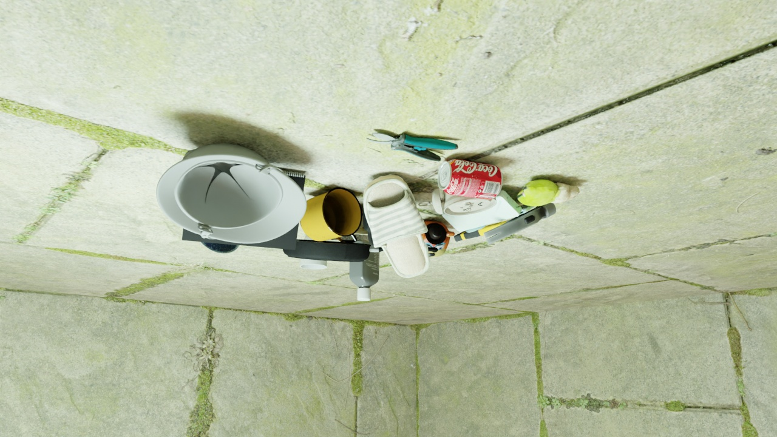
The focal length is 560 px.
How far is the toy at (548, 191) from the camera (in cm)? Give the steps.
Edges: (516, 196), (578, 186)
Actual size across the line of sight ≈ 12.3 cm
Apparent size = √((578 - 516)² + (196 - 186)²) = 63 px
Depth = focal length × actual size / apparent size = 560 × 12.3 / 63 = 109.3 cm
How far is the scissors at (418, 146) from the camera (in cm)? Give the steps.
Edges: (373, 132), (456, 149)
Actual size across the line of sight ≈ 13.9 cm
Apparent size = √((456 - 373)² + (149 - 132)²) = 85 px
Depth = focal length × actual size / apparent size = 560 × 13.9 / 85 = 91.6 cm
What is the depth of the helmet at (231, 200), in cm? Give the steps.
Edges: (156, 195), (305, 196)
Actual size across the line of sight ≈ 25.5 cm
Apparent size = √((305 - 156)² + (196 - 195)²) = 149 px
Depth = focal length × actual size / apparent size = 560 × 25.5 / 149 = 95.8 cm
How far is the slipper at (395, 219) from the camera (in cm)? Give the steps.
Edges: (376, 178), (416, 276)
Actual size across the line of sight ≈ 21.6 cm
Apparent size = √((416 - 376)² + (276 - 178)²) = 106 px
Depth = focal length × actual size / apparent size = 560 × 21.6 / 106 = 114.1 cm
